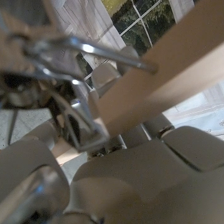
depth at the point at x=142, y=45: 44.0 centimetres.
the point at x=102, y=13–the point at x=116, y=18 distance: 4.6 centimetres.
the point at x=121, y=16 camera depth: 42.3 centimetres.
